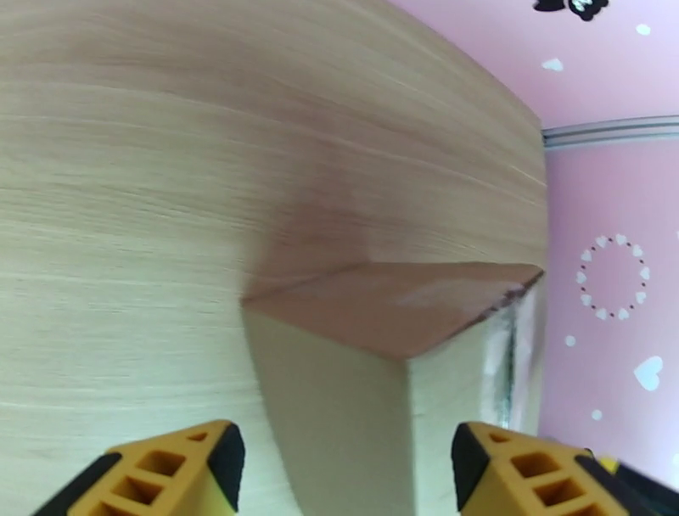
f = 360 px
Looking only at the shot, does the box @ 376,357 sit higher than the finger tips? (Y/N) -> Y
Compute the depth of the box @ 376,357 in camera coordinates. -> approx. 132 mm
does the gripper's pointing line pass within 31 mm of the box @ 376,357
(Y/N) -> Y
